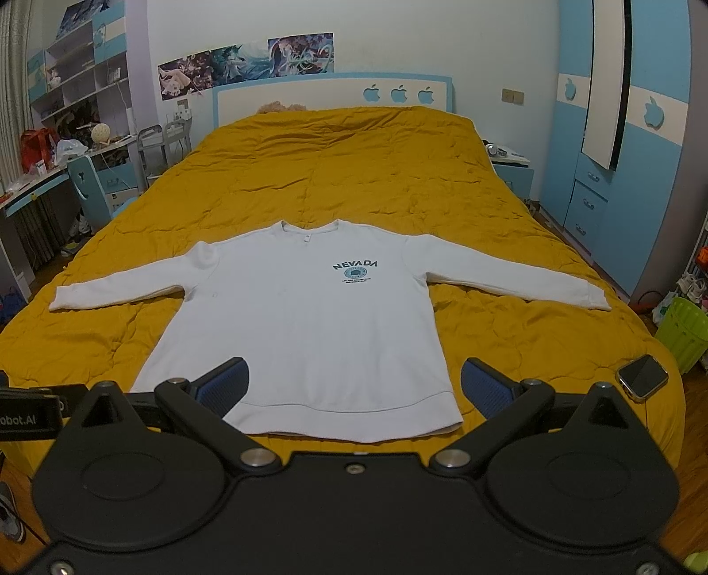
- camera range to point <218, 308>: 0.59 m
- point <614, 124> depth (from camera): 1.17 m
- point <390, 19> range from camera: 1.53 m
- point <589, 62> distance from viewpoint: 1.23 m
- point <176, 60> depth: 1.59 m
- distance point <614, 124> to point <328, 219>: 1.62 m
